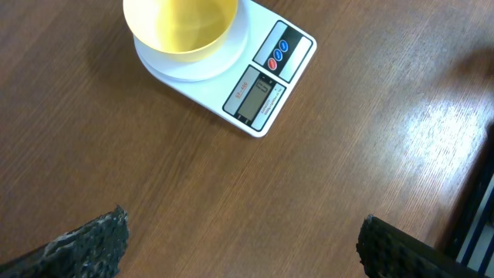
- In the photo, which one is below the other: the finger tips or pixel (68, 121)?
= The finger tips
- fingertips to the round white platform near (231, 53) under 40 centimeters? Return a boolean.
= True
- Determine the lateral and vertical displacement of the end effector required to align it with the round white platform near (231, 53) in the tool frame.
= Left 1.9 centimeters, then up 3.2 centimeters
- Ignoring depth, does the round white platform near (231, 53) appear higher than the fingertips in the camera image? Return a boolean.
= True
